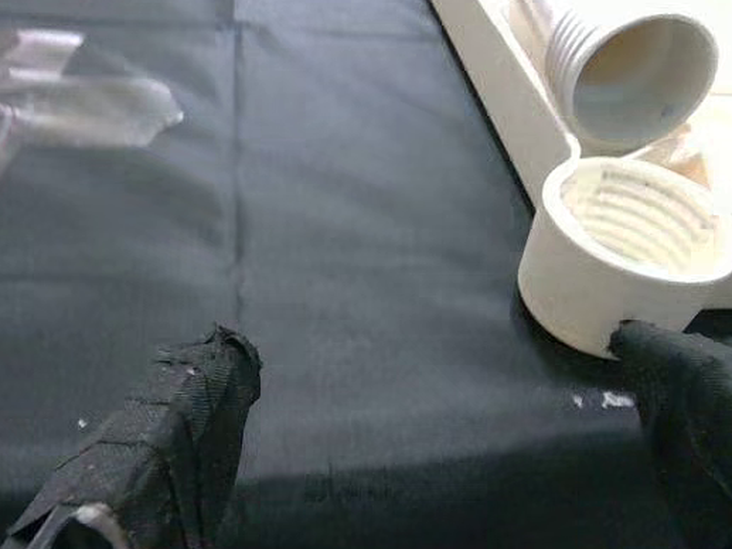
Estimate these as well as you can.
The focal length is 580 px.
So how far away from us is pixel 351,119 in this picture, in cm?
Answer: Approx. 27.5 centimeters
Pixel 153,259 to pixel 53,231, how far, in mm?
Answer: Approx. 36 millimeters
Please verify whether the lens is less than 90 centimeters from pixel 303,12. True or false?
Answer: True
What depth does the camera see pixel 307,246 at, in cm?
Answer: Approx. 20.4 centimeters
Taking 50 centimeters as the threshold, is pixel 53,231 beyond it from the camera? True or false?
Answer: False
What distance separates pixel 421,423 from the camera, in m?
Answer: Approx. 0.154 meters
